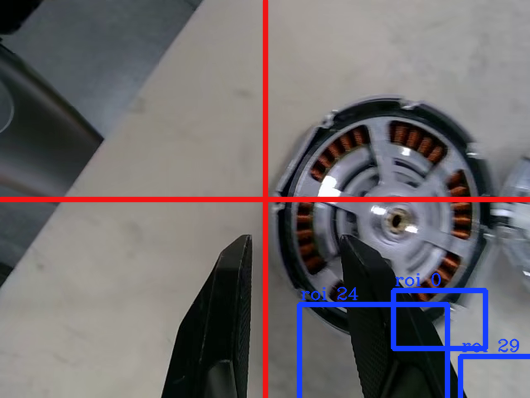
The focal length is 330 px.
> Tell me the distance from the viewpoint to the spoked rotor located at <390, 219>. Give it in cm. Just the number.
11.6
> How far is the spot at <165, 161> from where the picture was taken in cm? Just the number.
12.1
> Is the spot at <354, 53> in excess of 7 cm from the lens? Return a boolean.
true
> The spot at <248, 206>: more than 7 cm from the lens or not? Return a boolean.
true
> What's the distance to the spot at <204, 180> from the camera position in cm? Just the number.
12.2
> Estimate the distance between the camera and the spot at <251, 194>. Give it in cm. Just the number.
12.4
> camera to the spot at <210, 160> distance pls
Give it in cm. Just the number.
12.3
